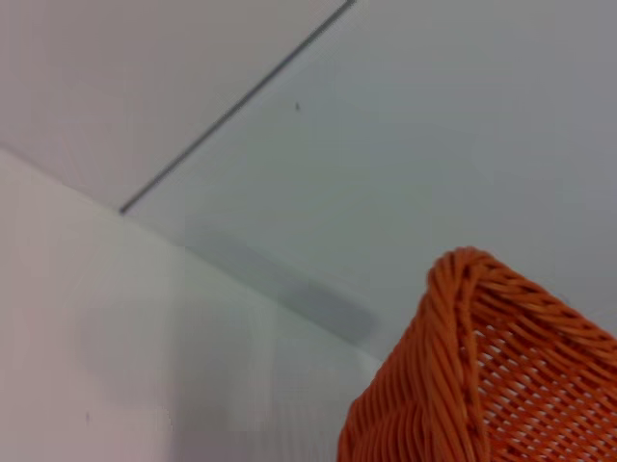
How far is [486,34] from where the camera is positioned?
0.306 meters

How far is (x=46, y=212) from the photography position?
1.092 ft

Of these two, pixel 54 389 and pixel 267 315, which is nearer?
pixel 54 389

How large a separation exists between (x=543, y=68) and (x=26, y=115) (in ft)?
0.928

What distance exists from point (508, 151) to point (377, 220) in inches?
3.82

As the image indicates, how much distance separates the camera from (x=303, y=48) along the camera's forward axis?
299 mm

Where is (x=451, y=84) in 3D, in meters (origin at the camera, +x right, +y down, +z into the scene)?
(0.083, -0.083, 0.327)

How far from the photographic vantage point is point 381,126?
13.63 inches

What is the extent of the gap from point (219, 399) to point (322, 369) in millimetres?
134

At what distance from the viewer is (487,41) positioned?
309mm

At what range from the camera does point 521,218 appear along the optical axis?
1.395ft

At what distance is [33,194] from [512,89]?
27.6cm

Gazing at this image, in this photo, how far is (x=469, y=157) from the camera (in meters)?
0.372

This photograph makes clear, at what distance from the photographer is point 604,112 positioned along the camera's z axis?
0.354 metres

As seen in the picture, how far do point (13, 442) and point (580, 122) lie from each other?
0.343 meters

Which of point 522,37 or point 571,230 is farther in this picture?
point 571,230

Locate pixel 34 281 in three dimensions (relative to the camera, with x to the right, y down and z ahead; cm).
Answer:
(-13.3, 2.4, 29.5)

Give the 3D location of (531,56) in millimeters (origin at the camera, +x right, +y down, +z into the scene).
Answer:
(123, -95, 318)

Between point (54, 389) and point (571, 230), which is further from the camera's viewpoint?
point (571, 230)

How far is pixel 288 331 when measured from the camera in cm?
45.8

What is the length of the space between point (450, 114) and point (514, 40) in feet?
0.170
